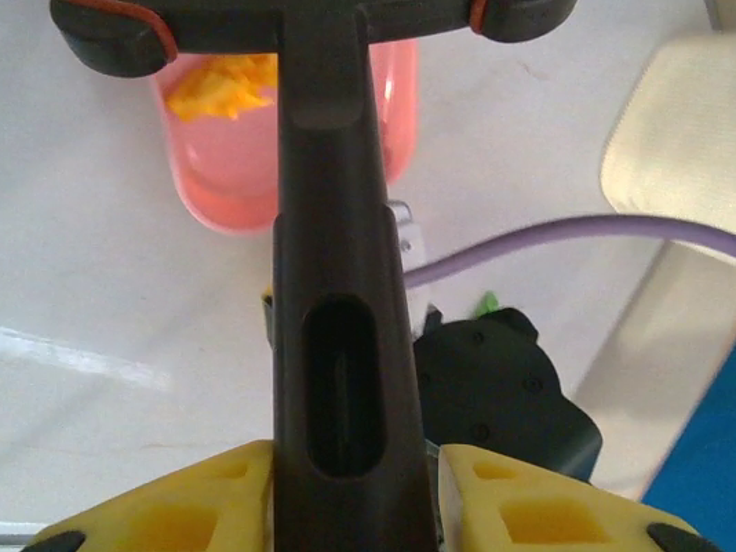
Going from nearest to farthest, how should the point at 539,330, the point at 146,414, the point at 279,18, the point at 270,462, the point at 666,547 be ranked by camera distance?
the point at 666,547 → the point at 270,462 → the point at 279,18 → the point at 146,414 → the point at 539,330

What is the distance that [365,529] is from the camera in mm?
77

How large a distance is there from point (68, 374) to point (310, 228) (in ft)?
0.977

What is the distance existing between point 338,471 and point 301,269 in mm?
32

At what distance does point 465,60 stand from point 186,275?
0.879ft

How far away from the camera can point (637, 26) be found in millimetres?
550

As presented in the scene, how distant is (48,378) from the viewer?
31.7cm

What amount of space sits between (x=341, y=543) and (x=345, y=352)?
1.09 inches

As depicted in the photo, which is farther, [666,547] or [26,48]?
[26,48]

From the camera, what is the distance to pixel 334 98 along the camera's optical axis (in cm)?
9.8

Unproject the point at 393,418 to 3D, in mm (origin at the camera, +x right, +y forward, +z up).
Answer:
(4, 83, -22)

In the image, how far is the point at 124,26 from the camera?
0.105m

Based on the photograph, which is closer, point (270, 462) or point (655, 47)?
point (270, 462)

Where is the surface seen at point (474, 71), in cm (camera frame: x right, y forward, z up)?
(8.6, 43.4, 16.5)

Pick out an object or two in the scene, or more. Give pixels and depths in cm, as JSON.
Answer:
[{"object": "orange scrap", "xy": [232, 86], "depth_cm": 24.8}, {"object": "black brush", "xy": [342, 282], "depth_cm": 8.7}]

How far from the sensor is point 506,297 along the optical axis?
1.927 ft

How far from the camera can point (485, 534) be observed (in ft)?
0.213

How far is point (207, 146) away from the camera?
0.289 metres
